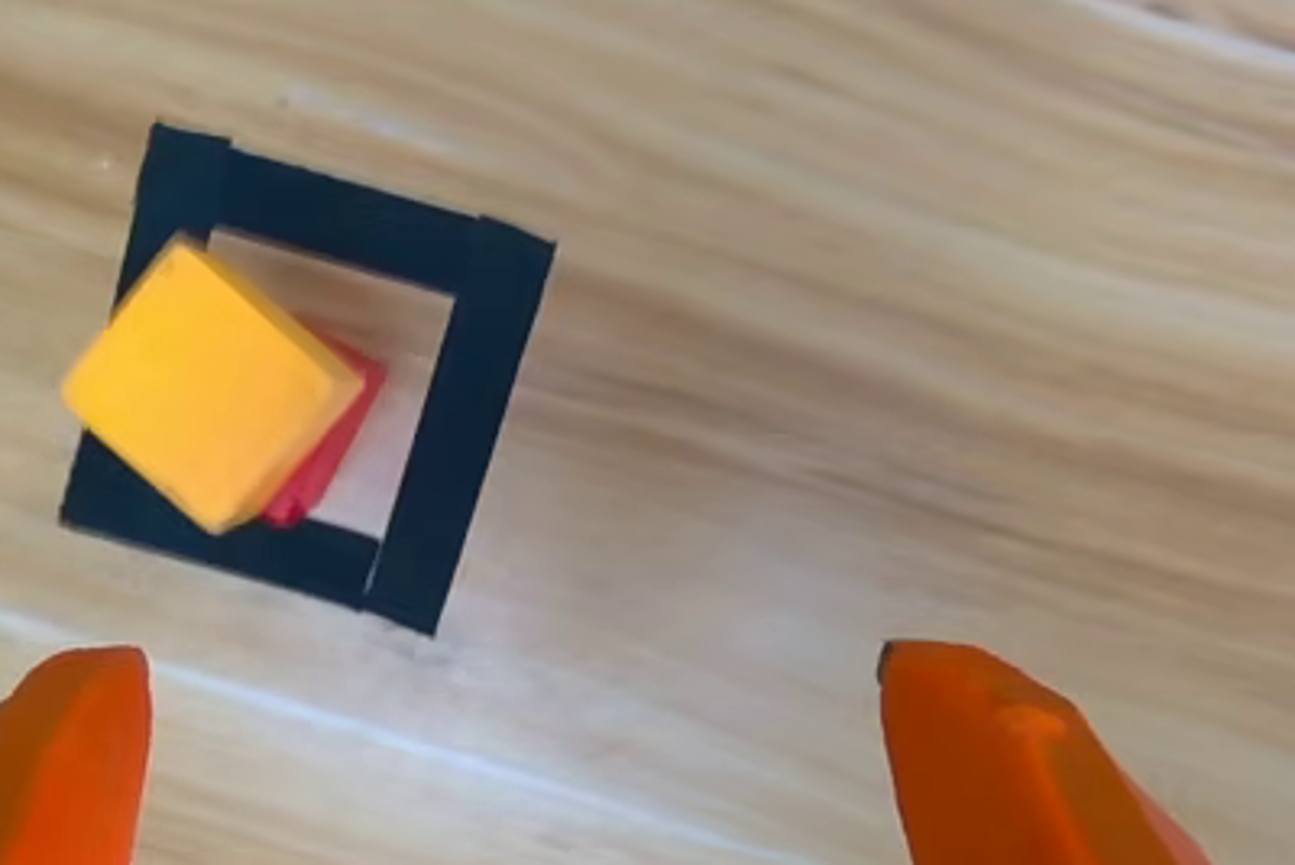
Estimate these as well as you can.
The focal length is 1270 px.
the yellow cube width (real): 4.3 cm
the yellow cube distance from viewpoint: 23.9 cm
